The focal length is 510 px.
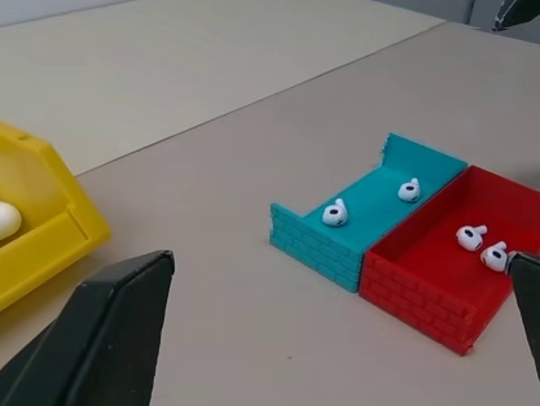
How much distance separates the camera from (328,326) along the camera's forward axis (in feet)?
0.902

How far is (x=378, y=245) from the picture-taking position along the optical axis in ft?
0.956

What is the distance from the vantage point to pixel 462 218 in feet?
1.171

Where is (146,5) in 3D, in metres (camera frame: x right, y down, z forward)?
(-0.181, -0.289, 0.781)

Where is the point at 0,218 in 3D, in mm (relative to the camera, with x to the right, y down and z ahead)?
(-160, 10, 309)

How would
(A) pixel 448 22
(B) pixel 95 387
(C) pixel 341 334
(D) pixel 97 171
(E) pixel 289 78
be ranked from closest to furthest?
(B) pixel 95 387, (C) pixel 341 334, (D) pixel 97 171, (E) pixel 289 78, (A) pixel 448 22

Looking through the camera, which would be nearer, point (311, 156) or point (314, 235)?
point (314, 235)

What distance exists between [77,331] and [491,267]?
0.290 meters

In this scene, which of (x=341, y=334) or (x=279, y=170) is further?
(x=279, y=170)

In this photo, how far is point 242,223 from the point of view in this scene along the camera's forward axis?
1.151 feet

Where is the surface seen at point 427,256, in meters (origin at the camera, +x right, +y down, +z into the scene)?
(0.101, 0.034, 0.321)

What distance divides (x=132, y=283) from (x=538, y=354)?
0.073m

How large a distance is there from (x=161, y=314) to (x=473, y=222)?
304 millimetres

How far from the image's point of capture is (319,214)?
0.357 metres

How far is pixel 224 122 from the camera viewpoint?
1.567 feet

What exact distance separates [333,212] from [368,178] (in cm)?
6.5

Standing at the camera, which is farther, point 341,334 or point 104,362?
point 341,334

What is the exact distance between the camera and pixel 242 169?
40.9 centimetres

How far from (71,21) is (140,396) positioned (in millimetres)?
728

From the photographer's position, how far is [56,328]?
6.9 cm

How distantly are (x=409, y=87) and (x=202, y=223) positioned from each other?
324 mm

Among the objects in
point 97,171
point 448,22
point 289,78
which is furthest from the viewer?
point 448,22

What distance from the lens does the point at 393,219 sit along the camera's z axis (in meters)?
0.355
